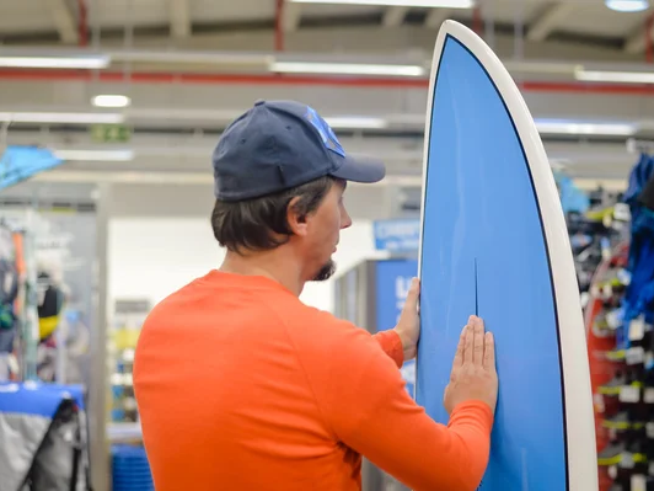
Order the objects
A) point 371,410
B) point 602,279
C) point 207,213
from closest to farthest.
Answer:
point 371,410
point 602,279
point 207,213

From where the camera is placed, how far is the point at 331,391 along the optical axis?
4.01 feet

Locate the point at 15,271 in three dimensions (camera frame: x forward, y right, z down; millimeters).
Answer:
(5481, -1854, 154)

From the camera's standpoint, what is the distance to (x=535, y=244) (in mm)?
1346

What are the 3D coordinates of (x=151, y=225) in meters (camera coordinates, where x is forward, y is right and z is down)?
(16.55, -3.14, -0.35)

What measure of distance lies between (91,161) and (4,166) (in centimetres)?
1067

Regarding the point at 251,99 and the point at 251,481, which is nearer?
the point at 251,481

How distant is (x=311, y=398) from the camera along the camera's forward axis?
1236mm

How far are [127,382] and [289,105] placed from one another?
1190 cm

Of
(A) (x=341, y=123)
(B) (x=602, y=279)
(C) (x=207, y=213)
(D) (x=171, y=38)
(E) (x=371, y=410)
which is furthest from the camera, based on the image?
(C) (x=207, y=213)

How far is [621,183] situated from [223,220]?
14539mm

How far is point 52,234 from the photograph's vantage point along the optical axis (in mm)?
7438

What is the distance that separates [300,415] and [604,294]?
180 inches

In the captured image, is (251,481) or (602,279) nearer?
(251,481)

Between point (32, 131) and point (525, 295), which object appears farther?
point (32, 131)

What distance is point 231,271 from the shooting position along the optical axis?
1.41 metres

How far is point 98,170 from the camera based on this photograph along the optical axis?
1558 centimetres

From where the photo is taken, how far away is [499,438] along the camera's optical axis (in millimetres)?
1452

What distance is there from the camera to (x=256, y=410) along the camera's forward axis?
1.24 m

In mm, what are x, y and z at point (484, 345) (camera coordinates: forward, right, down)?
(1478, 252, 159)

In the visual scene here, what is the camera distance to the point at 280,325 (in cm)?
126

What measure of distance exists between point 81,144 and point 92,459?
6.97 m

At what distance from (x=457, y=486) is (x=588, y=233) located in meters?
4.99
